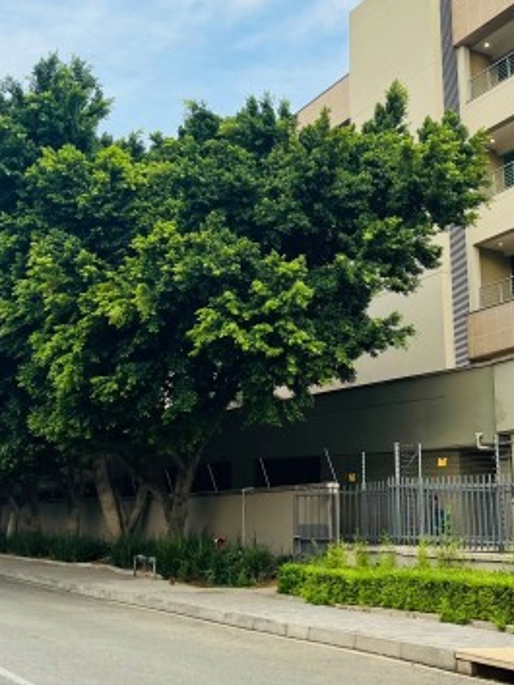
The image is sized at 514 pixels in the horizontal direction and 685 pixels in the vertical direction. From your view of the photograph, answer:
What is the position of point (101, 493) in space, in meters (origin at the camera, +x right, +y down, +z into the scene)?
(-4.35, 4.22, 28.32)

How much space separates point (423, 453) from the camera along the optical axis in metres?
26.3

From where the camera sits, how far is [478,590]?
1335cm

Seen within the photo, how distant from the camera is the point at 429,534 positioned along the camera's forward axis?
17.2 metres

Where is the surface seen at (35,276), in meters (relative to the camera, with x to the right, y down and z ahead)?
(-4.84, -1.46, 21.76)

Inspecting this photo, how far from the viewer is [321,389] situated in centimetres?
3193

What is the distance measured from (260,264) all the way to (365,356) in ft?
42.7

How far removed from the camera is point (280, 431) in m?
30.1

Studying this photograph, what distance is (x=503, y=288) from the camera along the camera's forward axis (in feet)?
91.7

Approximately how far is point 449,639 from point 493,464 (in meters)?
13.2

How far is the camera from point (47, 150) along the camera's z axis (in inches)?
903

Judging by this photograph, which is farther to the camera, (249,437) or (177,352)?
(249,437)

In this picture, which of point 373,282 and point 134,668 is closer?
point 134,668

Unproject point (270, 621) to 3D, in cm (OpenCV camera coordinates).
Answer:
(20, 399, 1448)

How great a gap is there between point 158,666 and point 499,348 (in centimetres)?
1845

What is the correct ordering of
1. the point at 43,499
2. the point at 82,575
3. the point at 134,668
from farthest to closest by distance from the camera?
1. the point at 43,499
2. the point at 82,575
3. the point at 134,668

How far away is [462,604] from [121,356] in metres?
9.03

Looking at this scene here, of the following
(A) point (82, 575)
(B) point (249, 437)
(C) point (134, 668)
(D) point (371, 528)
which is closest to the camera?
(C) point (134, 668)

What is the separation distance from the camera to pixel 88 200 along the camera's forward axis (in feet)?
69.9

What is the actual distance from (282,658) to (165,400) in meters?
10.2

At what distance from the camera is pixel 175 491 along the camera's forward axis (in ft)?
81.0

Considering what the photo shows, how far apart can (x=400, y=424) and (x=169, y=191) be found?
9624 millimetres
